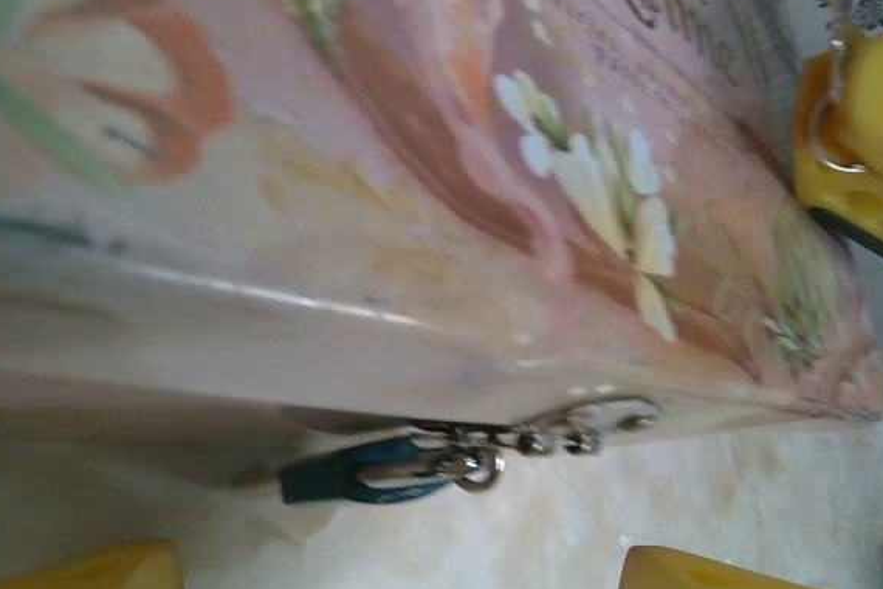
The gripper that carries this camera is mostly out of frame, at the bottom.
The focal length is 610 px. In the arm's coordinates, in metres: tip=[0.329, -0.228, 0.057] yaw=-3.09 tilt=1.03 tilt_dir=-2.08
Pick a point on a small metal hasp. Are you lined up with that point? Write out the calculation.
Small metal hasp: pixel (581, 434)
Spot straight below the gripper: (261, 575)
Gap right in the picture ≈ 0.006 m
Gap up in the picture ≈ 0.018 m
Picture right, in the arm's axes = (cos(yaw), sin(yaw)) = (cos(-3.09), sin(-3.09)) = (-0.999, -0.052)
Picture up, in the arm's axes = (-sin(yaw), cos(yaw)) = (0.052, -0.999)
Move = gap right · picture right + gap up · picture up = 0.006 · (-0.999, -0.052) + 0.018 · (0.052, -0.999) = (-0.005, -0.018) m
Target = tip + move = (0.329, -0.228) + (-0.005, -0.018) = (0.324, -0.246) m
Distance to move = √((-0.005)² + (-0.018)²) = 0.019 m
Lined up (within 0.02 m)? 0.019 < 0.02, so yes
